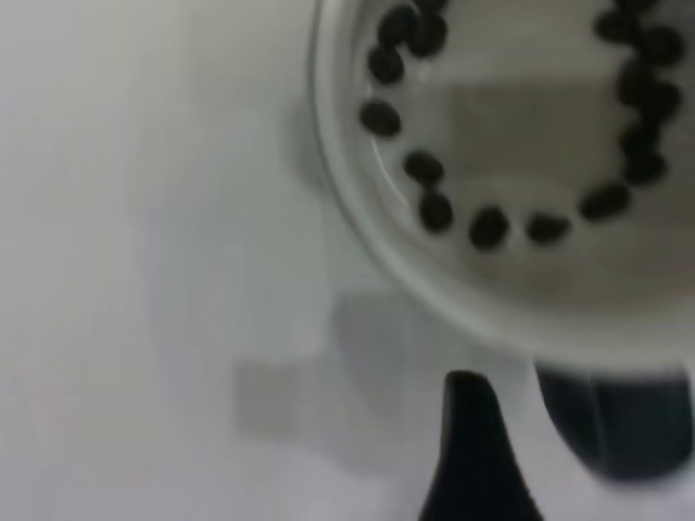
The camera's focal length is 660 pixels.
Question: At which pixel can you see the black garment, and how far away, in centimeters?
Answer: No black garment in this image.

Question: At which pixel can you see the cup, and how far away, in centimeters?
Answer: column 510, row 118, 18.4 cm

